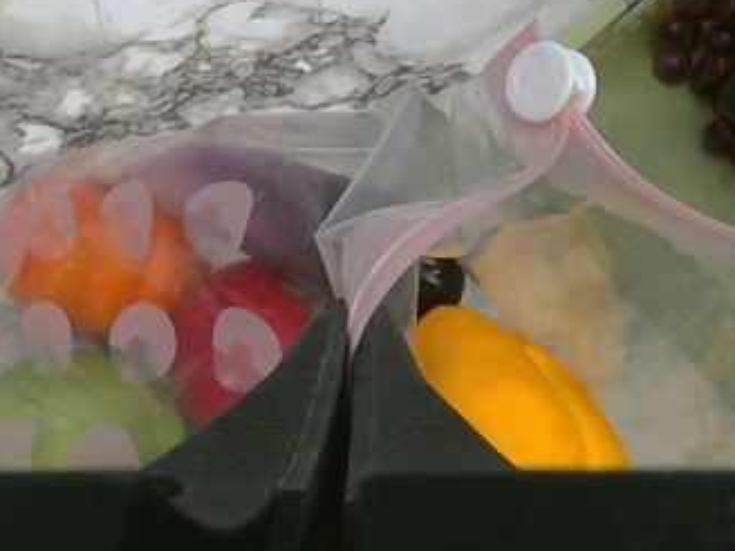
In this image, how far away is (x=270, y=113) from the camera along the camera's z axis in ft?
1.383

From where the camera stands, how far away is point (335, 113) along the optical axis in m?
0.429

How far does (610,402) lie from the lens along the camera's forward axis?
1.413ft

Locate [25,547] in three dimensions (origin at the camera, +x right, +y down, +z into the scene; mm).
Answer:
(-12, 10, 33)

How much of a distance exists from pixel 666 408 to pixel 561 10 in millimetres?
224

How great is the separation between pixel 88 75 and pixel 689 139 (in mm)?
317

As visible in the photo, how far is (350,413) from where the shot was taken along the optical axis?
10.0cm

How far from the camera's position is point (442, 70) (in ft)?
1.502

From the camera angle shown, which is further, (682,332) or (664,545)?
(682,332)

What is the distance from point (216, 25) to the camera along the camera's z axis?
439 millimetres

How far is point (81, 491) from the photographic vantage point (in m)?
0.034

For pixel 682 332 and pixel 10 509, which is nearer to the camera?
pixel 10 509

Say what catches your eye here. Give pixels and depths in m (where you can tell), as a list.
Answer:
- orange fruit (95, 251)
- yellow pepper (536, 388): 0.248 m

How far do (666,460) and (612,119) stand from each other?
17.9 centimetres

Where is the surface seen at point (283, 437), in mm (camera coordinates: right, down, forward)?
(-8, 16, 90)

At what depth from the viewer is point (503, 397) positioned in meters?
0.244

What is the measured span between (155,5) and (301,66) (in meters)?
0.079

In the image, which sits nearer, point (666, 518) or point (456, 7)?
point (666, 518)
